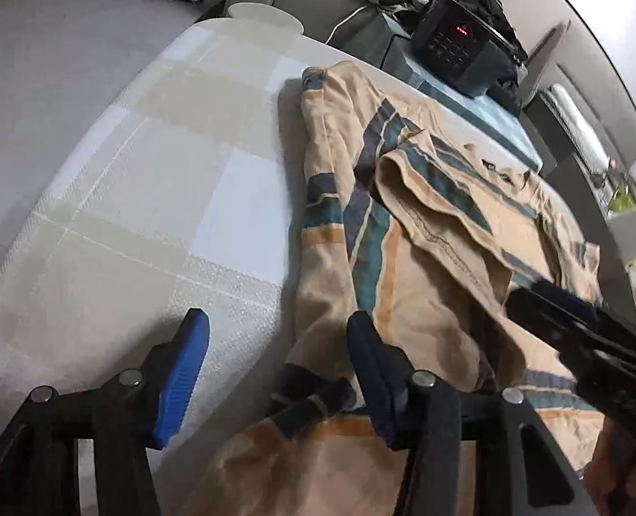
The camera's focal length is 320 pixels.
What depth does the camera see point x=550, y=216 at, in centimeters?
About 38.2 cm

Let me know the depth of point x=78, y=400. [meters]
About 0.061 m

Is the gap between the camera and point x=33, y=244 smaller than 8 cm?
Nope

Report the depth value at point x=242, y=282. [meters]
About 0.155 m

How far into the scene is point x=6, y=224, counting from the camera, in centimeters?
About 49.3 cm

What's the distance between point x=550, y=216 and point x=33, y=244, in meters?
About 0.566 m

